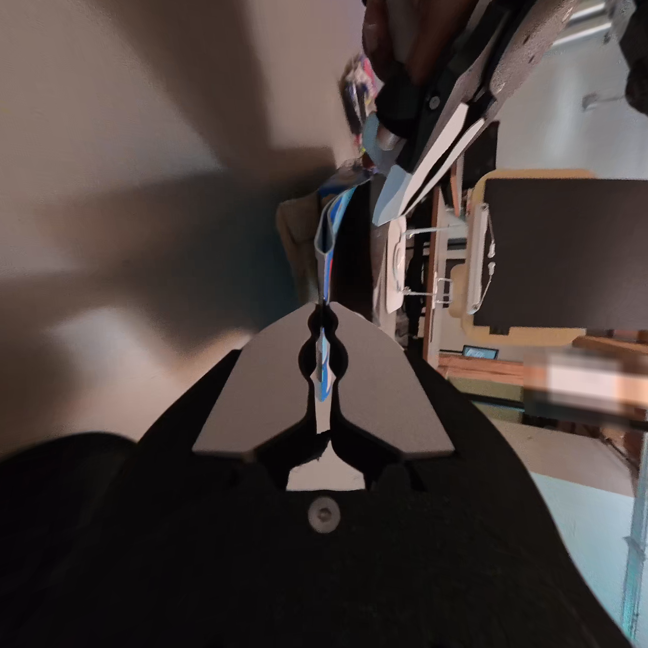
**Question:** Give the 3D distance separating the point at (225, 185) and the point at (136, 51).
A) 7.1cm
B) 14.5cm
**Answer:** A

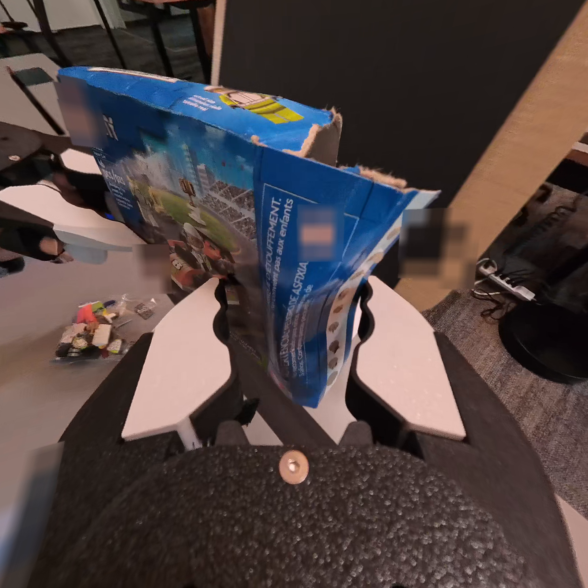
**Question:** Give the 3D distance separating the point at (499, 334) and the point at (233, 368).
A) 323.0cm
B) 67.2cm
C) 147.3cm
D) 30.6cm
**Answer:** C

